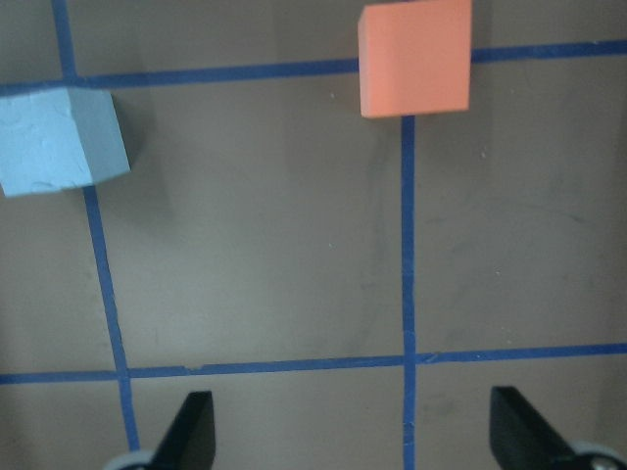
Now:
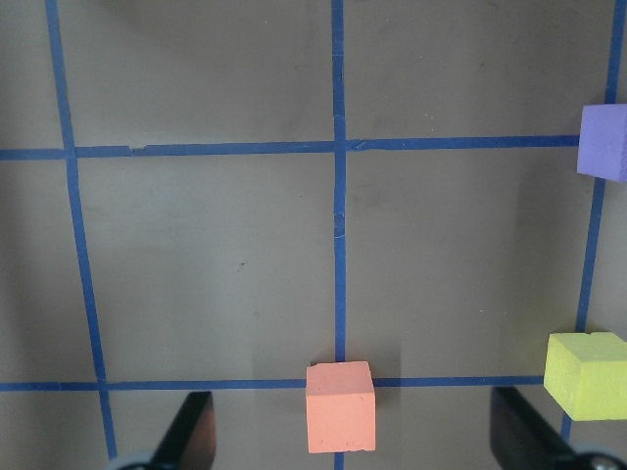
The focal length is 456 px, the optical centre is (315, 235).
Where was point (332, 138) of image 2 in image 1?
[401, 352]
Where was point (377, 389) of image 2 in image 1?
out of view
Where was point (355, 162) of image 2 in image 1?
[425, 374]
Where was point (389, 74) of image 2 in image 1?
[463, 291]
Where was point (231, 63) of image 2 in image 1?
[293, 285]
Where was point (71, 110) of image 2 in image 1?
[122, 334]
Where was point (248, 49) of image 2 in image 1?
[311, 271]
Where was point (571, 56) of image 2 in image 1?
out of view
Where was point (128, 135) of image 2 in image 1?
[184, 356]
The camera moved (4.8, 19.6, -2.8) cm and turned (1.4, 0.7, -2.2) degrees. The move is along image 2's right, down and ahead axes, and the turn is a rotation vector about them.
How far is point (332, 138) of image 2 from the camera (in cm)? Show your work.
Same point in image 1: (401, 352)
Lens distortion: small
With the camera's turn undone = (401, 352) rotated by (-1.4, -0.7, 2.2) degrees = (391, 367)
Shift in y = 367 - 138 = 229 px
Pixels from centre = 367 - 235 = 132 px
Depth = (focal length * move down - pixels from centre * move ahead) / shift = (456 * 19.6 - 132 * (-2.8)) / 229 = (8937.6 - (-369.6)) / 229 = 9307.2 / 229 = 40.6 cm
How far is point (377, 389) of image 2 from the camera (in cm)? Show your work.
Same point in image 1: out of view, so can't triangulate
Depth by eye ~ 46.3 cm
